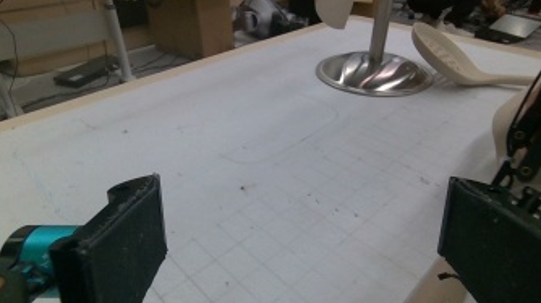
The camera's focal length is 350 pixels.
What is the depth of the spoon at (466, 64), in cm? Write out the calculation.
Actual size ≈ 13.2 cm
Edges: (411, 38), (508, 85)
Size in pixels = √((508 − 411)² + (85 − 38)²) = 108 px
Distance = focal length × actual size ÷ size in pixels = 350 × 13.2 ÷ 108 = 42.8 cm
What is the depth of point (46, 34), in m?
1.656
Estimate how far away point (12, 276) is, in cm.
6.5
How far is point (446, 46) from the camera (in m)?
0.444
